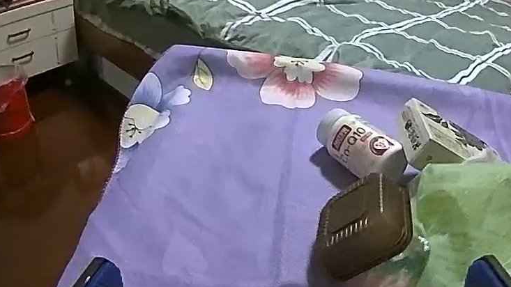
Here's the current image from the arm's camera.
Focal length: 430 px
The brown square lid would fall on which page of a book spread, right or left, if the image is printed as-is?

Right.

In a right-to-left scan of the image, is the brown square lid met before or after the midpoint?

Before.

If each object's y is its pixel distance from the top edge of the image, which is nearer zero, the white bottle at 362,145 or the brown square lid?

The white bottle.

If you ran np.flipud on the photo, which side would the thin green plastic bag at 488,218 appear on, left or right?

Right.

